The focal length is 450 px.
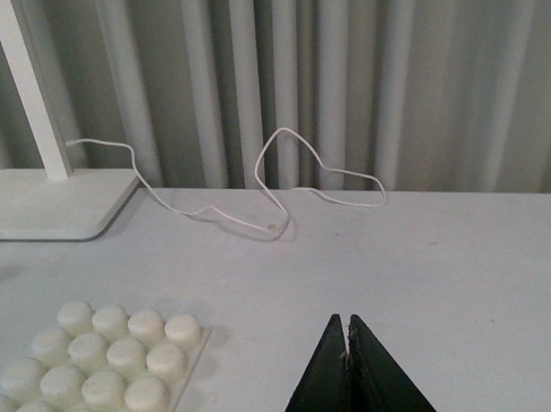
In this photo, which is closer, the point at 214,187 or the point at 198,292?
the point at 198,292

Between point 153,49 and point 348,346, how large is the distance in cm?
57.8

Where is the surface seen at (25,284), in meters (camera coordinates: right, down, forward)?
(-0.243, 0.077, 0.446)

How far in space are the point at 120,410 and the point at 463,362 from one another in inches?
9.83

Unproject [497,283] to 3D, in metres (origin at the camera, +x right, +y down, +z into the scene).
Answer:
(0.210, 0.073, 0.413)

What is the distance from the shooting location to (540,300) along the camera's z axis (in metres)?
0.39

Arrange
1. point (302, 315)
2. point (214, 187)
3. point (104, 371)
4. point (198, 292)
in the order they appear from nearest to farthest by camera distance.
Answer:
point (104, 371)
point (302, 315)
point (198, 292)
point (214, 187)

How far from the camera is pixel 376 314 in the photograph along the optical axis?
385 millimetres

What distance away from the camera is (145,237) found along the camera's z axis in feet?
1.68

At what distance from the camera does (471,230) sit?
49.7 cm

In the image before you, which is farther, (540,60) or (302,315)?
(540,60)

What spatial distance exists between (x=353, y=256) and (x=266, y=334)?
137mm

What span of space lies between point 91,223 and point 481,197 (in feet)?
1.54

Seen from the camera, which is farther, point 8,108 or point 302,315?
point 8,108

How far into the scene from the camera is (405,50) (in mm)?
520

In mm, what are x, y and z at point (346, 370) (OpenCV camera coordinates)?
(13, 29, 78)

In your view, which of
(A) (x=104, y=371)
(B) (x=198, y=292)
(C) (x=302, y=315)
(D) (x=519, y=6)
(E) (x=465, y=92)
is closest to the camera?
(A) (x=104, y=371)

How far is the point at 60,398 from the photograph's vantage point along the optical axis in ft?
0.99

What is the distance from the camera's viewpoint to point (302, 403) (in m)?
0.07

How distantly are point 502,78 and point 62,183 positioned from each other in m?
0.57

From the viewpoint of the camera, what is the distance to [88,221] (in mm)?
512

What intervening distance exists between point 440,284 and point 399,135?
0.22 meters

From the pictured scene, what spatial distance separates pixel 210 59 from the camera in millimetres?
569
